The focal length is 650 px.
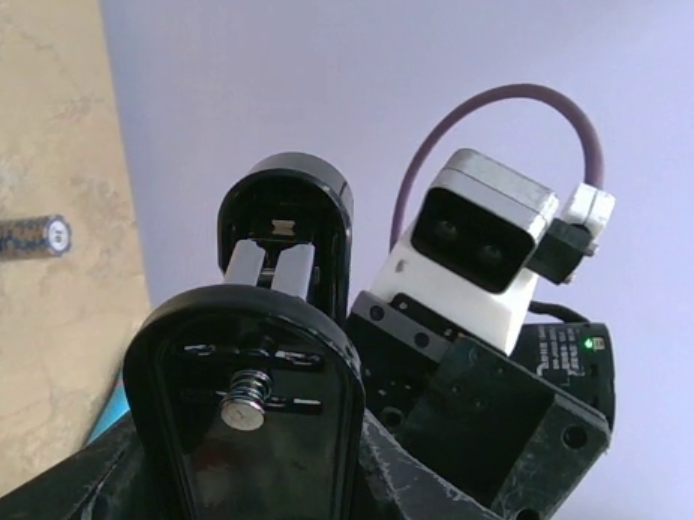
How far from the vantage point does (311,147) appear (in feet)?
2.567

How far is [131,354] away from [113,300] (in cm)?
71.9

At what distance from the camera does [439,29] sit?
0.728 metres

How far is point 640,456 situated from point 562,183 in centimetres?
34.3

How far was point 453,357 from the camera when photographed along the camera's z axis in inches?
9.39

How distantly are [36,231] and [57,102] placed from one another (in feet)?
0.636

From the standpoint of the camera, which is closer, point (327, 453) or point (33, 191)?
point (327, 453)

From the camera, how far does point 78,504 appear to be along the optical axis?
0.078m

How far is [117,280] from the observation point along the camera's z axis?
2.552 ft

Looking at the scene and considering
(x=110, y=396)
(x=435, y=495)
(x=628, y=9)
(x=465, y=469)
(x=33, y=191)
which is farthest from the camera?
(x=110, y=396)

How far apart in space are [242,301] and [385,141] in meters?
0.692

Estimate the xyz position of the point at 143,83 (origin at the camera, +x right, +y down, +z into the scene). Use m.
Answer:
(-0.259, -0.223, 0.809)

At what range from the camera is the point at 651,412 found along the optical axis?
30.38 inches

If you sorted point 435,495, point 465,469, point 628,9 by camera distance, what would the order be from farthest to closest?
point 628,9, point 465,469, point 435,495

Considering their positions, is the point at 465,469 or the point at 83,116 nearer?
the point at 465,469

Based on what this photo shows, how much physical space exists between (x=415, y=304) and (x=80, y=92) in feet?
2.015

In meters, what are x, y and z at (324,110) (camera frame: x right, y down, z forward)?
(-0.029, -0.175, 0.771)

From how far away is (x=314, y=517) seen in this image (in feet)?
0.363

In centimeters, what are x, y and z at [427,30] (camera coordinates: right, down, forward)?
(8.6, -25.0, 73.1)

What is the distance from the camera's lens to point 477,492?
231mm

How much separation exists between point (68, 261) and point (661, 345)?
673mm

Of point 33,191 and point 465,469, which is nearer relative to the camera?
point 465,469

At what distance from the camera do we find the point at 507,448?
0.759ft
